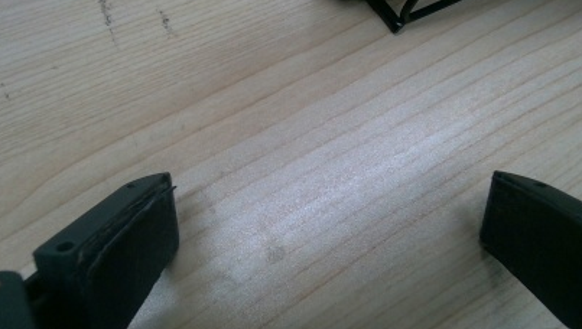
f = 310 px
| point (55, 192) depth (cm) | 10.6 |
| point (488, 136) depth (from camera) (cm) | 10.8 |
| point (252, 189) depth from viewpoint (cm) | 10.4 |
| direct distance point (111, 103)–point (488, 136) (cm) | 13.7 |
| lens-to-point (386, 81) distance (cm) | 11.7 |
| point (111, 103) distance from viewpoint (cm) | 11.8 |
